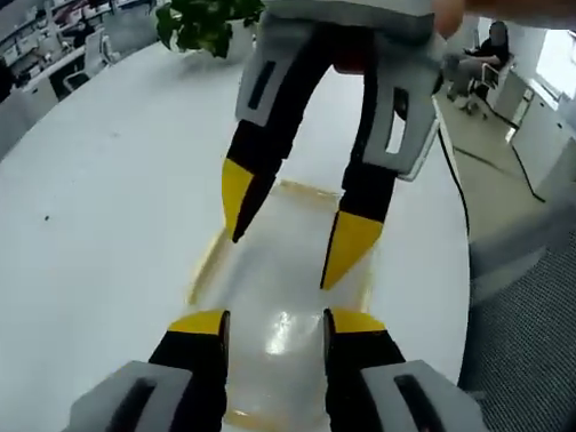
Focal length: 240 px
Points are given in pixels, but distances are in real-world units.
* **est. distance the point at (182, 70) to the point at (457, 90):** 279.5cm
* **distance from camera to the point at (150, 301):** 20.4cm
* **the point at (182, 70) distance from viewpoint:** 53.6cm
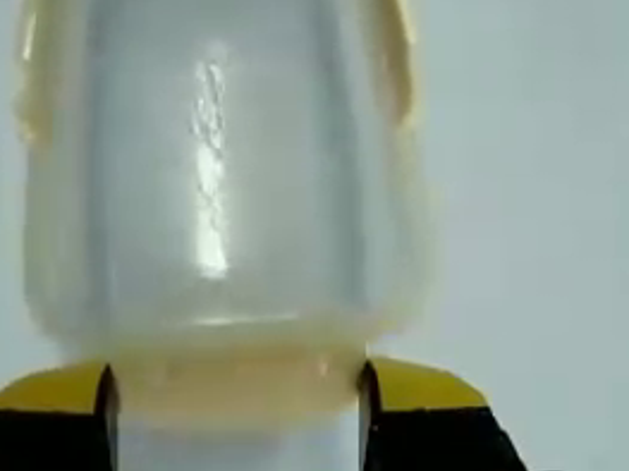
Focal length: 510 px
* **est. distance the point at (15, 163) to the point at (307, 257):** 12.9cm
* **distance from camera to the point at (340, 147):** 19.0cm
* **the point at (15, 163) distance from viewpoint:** 18.8cm
